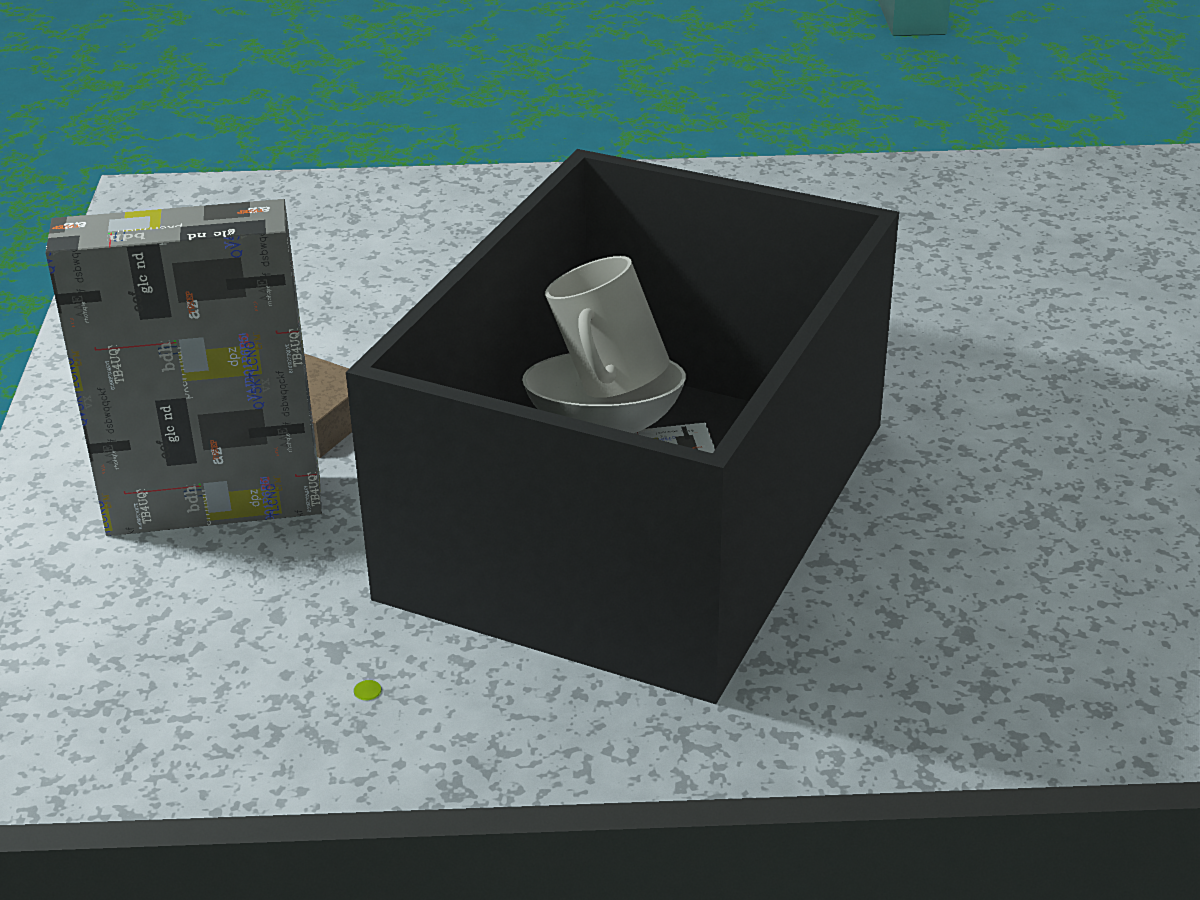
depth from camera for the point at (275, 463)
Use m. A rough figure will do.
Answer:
1.6
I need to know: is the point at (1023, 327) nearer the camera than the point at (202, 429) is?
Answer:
no
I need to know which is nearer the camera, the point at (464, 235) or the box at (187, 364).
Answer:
box at (187, 364)
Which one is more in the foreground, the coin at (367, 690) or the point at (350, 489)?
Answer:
coin at (367, 690)
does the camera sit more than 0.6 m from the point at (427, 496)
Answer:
yes
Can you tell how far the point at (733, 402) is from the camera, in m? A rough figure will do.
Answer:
1.7
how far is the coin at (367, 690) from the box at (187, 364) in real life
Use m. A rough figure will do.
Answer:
0.3
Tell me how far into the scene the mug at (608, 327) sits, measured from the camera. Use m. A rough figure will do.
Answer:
1.5
